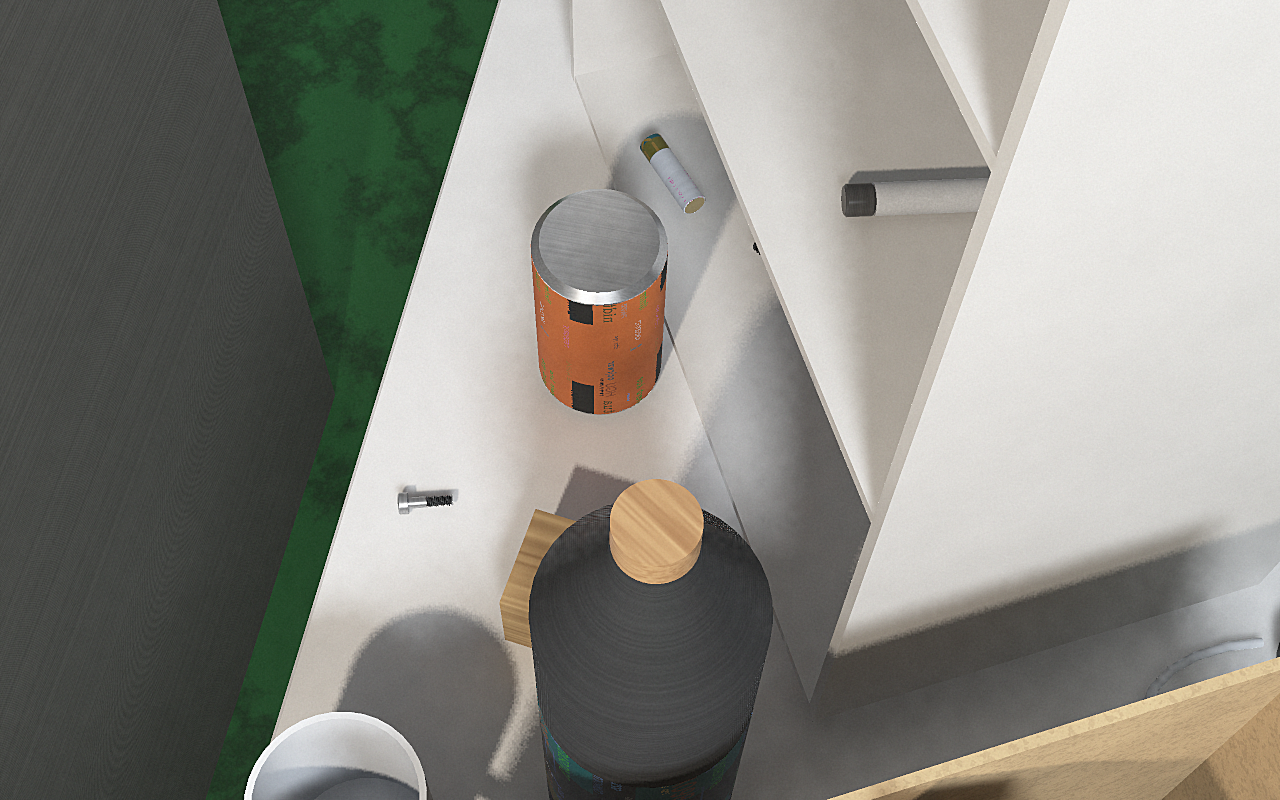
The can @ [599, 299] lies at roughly 806 millimeters from the camera.
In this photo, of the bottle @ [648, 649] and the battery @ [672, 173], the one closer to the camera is the bottle.
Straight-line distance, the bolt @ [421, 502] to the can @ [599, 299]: 154 millimeters.
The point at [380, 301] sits 1996 millimeters from the camera.
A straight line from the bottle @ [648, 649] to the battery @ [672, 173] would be 441 millimeters long.
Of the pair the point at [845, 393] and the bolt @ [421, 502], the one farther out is the bolt @ [421, 502].
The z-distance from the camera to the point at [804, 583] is 863 millimeters.
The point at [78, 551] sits 1275 millimeters from the camera.
